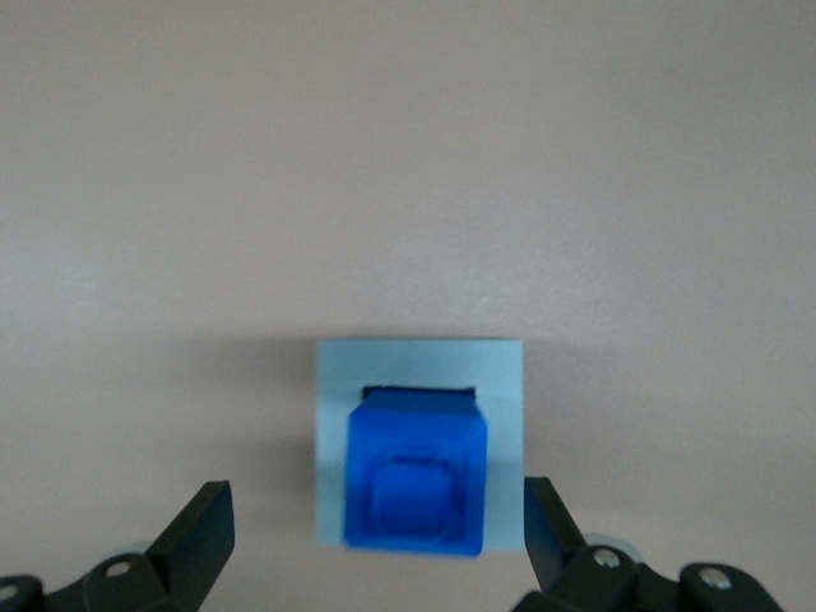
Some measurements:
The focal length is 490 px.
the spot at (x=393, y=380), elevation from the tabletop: 0.075 metres
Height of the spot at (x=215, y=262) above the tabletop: 0.000 metres
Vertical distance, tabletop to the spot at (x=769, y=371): 0.000 metres
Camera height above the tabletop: 0.298 metres
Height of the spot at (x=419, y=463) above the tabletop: 0.139 metres
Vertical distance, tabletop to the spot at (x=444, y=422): 0.134 metres
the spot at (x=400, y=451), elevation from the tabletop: 0.138 metres
